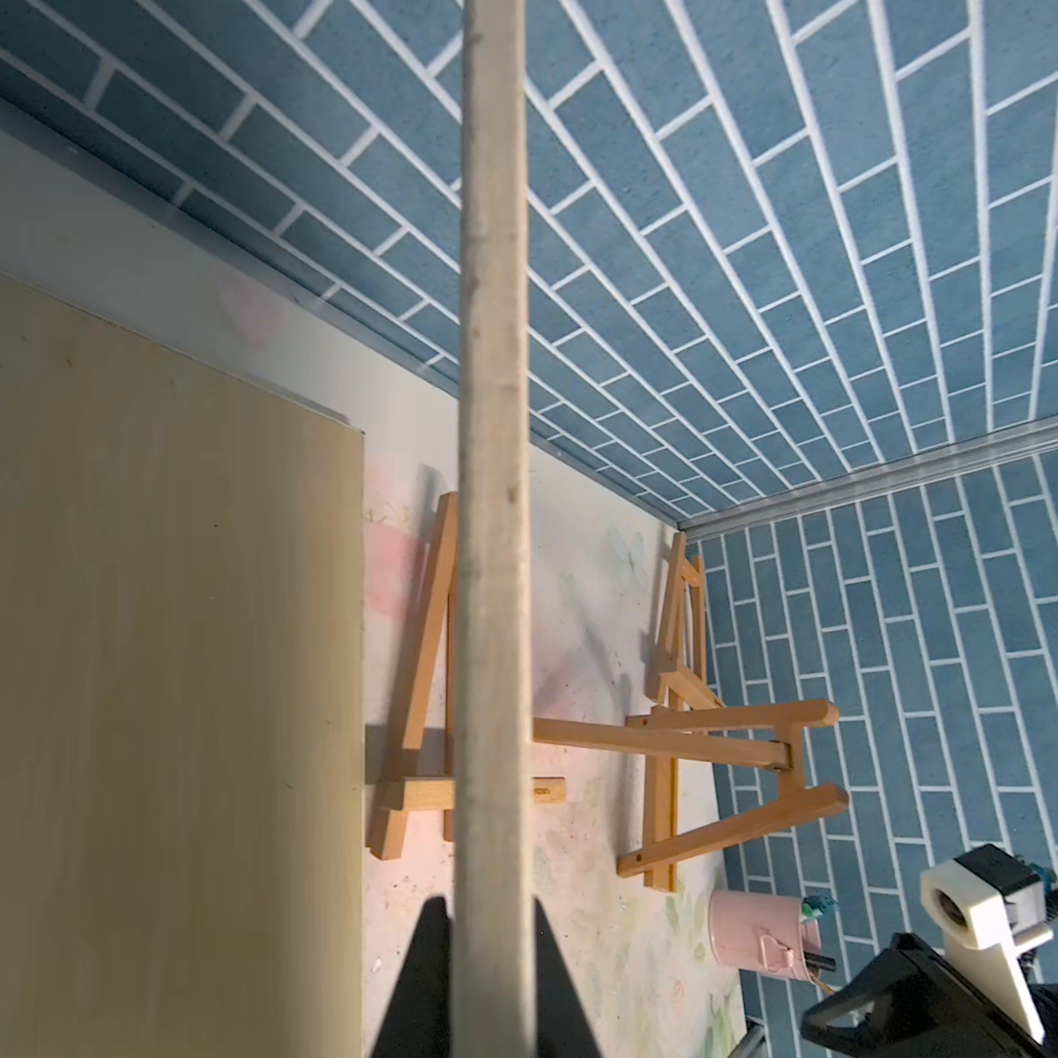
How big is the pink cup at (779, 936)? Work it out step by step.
Physical span ≈ 15.5 cm
Edges: (709, 928), (820, 941)
Apparent span = sqrt((820 - 709)^2 + (941 - 928)^2) = 112 px
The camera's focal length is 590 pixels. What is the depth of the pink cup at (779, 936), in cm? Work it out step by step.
Depth = focal length * physical span / apparent span = 590 * 15.5 / 112 = 81.7 cm
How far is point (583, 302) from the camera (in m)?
0.511
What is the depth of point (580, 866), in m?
0.604
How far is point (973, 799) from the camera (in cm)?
78.6
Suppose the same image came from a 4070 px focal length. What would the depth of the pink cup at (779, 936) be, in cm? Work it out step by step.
Depth = focal length * physical span / apparent span = 4070 * 15.5 / 112 = 563.3 cm
